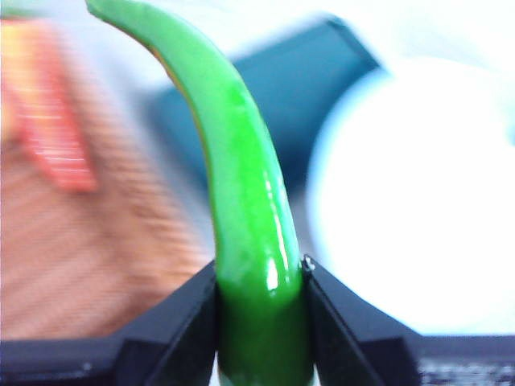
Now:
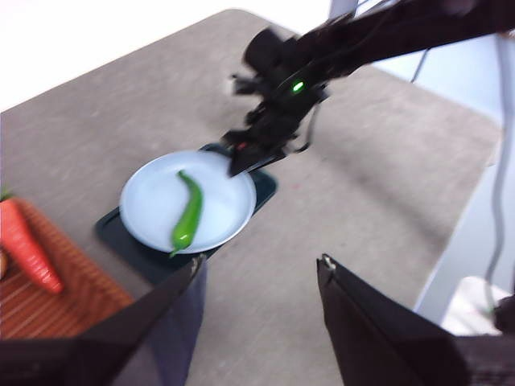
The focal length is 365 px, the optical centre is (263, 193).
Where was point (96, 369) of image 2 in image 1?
on the gripper
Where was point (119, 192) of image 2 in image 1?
hidden
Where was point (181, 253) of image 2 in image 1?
hidden
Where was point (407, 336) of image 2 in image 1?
on the gripper
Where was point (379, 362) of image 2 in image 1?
on the gripper
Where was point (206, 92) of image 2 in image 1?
out of view
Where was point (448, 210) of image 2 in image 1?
out of view
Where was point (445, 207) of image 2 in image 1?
out of view
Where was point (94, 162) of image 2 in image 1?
out of view
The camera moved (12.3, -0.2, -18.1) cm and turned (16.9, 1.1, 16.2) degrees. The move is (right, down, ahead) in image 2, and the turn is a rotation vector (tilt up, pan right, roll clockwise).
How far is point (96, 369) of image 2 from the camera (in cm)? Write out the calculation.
In image 1: it moves with the camera, so can't triangulate
Depth by eye: about 6.1 cm
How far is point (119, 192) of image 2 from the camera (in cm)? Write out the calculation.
In image 1: hidden, so can't triangulate
Depth by eye: about 60.2 cm
